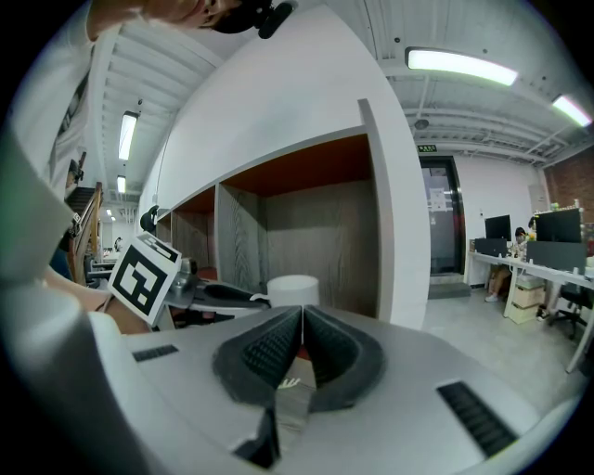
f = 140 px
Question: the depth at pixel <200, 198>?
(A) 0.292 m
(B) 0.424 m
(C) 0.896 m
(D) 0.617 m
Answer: A

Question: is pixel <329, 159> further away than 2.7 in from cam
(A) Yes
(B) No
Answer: A

